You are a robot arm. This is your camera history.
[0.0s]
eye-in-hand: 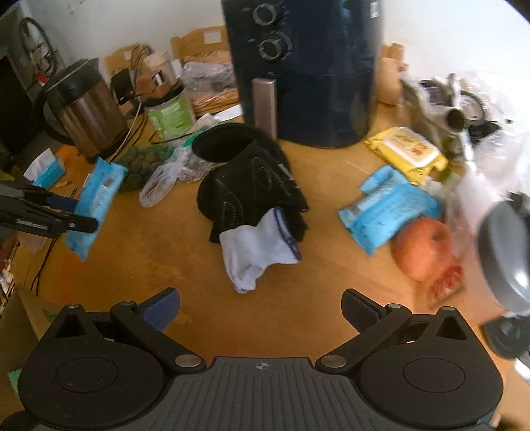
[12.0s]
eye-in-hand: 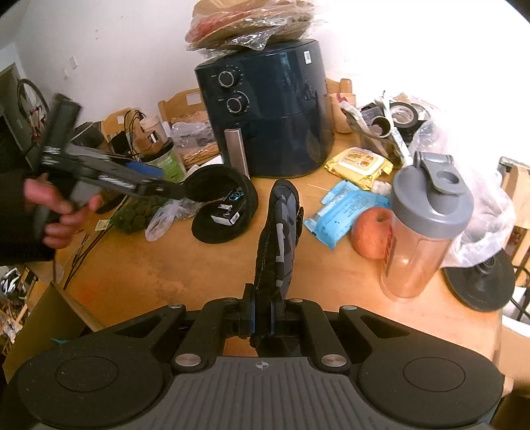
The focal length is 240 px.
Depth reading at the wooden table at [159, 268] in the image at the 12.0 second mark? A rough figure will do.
The camera is 0.45m from the wooden table at [159, 268] in the image at the 12.0 second mark.
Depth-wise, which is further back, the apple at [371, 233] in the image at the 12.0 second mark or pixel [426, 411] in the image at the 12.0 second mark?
The apple at [371, 233] in the image at the 12.0 second mark lies farther out.
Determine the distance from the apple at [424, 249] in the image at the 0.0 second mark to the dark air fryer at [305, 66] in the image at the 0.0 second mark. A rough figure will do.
~0.29m
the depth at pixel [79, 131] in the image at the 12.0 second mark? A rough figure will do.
Pixel [79, 131] in the image at the 12.0 second mark sits about 0.51m away.
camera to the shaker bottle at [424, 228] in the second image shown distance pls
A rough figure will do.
0.19m, roughly.
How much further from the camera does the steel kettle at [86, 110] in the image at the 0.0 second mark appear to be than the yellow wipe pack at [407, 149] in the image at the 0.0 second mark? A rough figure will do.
Looks like 0.08m.
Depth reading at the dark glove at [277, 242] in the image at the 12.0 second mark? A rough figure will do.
About 0.13m from the camera.
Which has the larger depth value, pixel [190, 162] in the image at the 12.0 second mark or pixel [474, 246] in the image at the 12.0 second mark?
It would be pixel [190, 162] in the image at the 12.0 second mark.
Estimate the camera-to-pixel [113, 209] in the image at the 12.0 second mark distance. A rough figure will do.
Estimated at 0.65m.
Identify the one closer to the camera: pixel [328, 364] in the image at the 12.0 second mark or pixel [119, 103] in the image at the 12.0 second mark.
Closer: pixel [328, 364] in the image at the 12.0 second mark
